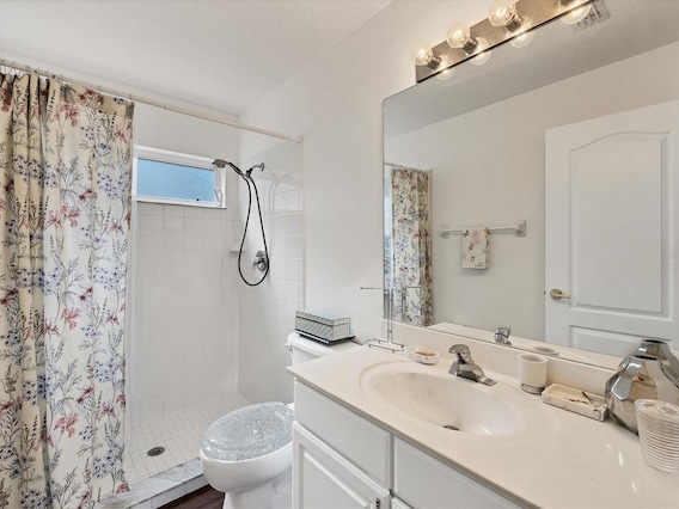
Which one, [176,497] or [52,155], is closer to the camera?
[52,155]

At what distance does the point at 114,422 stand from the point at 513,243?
188 centimetres

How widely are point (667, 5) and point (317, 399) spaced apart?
1452mm

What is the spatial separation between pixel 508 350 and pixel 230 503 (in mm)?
1324

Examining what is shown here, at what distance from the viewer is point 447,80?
1278 mm

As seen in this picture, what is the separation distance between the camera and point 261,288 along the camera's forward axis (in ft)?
7.92

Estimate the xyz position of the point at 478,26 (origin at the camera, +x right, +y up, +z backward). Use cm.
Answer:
(50, 82, -117)

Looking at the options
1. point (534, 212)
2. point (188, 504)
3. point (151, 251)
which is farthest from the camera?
point (151, 251)

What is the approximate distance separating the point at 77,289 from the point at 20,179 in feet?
1.60

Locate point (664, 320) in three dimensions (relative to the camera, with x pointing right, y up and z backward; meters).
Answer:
(0.83, -0.17, -0.87)

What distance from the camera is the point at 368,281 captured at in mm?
1566

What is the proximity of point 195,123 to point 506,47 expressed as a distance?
7.02ft

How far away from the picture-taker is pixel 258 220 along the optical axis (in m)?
2.42

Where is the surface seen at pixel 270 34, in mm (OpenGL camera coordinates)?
(-365, 1156, -1644)

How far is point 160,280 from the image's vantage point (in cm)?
231

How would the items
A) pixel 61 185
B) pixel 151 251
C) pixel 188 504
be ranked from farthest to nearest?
1. pixel 151 251
2. pixel 188 504
3. pixel 61 185

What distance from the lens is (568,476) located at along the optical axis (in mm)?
617

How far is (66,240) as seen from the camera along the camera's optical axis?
130cm

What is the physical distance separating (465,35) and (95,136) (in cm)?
160

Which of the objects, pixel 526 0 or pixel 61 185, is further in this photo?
pixel 61 185

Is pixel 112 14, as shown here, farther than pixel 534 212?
Yes

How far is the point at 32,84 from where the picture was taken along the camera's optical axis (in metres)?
1.23

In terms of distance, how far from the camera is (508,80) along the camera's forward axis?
3.73 feet
